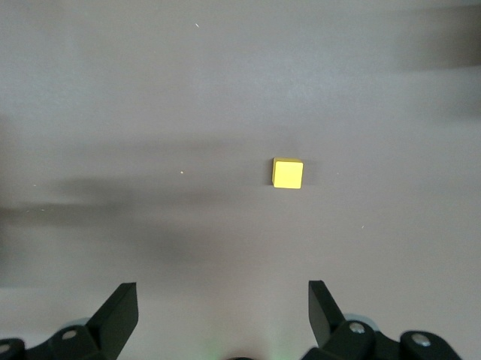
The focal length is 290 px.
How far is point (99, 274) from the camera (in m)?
0.650
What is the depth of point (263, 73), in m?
0.536
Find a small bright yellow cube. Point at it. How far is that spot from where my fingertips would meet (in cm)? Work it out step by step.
Where the fingertips would meet: pixel (223, 286), depth ≈ 16.4 cm
Small bright yellow cube: pixel (286, 169), depth ≈ 53.4 cm
Ahead = object depth - fingertip depth = 53.4 - 16.4 = 37.0 cm
Right of the fingertips ≈ 9.2 cm
Down from the fingertips ≈ -8.2 cm
Total distance = √(ahead² + right² + down²) = √(37.0² + 9.2² + (-8.2)²) = 39.0 cm
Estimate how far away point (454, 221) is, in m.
0.593
